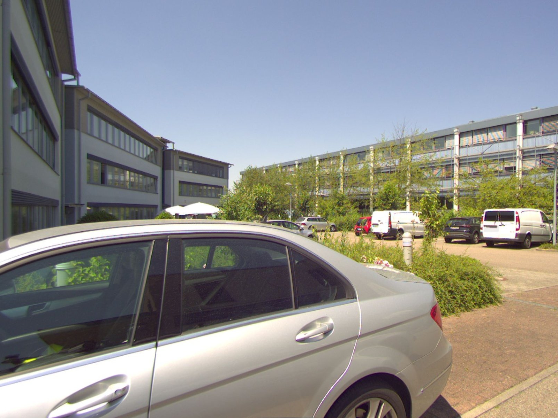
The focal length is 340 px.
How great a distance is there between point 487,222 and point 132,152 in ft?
98.4

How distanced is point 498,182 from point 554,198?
8438 millimetres

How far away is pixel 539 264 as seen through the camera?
10639mm

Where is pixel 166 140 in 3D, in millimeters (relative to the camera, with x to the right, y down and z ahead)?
(-14461, -8477, 44937)

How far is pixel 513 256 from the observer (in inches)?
493

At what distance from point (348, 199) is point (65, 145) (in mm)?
31392

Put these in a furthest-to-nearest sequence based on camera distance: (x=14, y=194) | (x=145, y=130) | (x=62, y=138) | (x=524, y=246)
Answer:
(x=145, y=130)
(x=62, y=138)
(x=524, y=246)
(x=14, y=194)

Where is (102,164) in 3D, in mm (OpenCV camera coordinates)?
(-13540, -3271, 26984)

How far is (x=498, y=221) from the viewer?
16202 mm

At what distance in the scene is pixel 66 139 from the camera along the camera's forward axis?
868 inches

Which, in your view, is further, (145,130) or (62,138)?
(145,130)

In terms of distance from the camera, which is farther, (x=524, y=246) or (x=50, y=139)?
(x=50, y=139)

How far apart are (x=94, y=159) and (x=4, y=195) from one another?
69.2ft

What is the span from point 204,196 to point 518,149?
4014cm

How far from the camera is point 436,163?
32.8 meters

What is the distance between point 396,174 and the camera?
33731mm

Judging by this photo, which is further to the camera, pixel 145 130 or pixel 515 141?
pixel 145 130

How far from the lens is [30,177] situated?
10314 mm

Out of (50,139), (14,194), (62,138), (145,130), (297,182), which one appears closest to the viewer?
(14,194)

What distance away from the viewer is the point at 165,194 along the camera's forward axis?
45303 millimetres

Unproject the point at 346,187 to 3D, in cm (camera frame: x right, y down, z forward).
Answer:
(854, -260, 4293)

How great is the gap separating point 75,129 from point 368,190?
3182 centimetres

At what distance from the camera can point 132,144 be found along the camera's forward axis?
33.3 meters
